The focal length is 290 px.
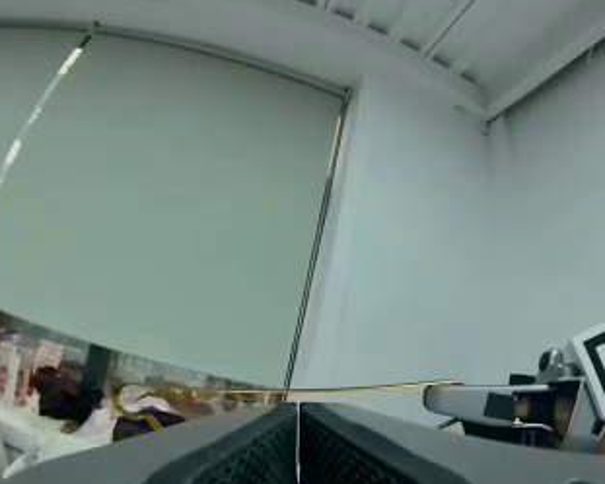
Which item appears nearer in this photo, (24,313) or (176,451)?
(176,451)

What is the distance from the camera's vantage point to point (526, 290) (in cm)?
135.1

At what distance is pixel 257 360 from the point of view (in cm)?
128.7

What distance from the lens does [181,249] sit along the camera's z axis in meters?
1.314

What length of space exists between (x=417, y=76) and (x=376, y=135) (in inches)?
22.46

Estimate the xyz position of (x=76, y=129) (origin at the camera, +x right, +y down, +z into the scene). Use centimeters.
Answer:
(-120.2, -62.3, 130.1)

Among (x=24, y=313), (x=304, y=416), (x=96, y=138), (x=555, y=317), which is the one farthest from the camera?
(x=96, y=138)

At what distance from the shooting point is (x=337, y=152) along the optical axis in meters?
1.669

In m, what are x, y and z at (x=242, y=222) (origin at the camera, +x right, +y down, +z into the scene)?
(-0.296, -0.097, 1.426)

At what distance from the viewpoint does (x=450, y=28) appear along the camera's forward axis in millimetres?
1484

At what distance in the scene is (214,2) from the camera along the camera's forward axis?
139.6 centimetres

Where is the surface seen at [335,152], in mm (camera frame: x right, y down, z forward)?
(192, -521, 1673)

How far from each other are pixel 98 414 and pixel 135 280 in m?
0.640

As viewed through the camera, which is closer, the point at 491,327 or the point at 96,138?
the point at 96,138

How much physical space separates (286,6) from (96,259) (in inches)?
67.89

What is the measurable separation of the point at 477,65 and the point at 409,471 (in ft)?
7.662

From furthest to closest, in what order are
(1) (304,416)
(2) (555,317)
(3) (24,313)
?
(2) (555,317), (3) (24,313), (1) (304,416)

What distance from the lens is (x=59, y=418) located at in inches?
34.36

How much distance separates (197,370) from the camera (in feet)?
3.957

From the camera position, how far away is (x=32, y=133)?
1224mm

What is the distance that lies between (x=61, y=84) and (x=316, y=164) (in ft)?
5.222

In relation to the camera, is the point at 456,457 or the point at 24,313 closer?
the point at 456,457

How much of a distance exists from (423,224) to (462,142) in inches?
29.41
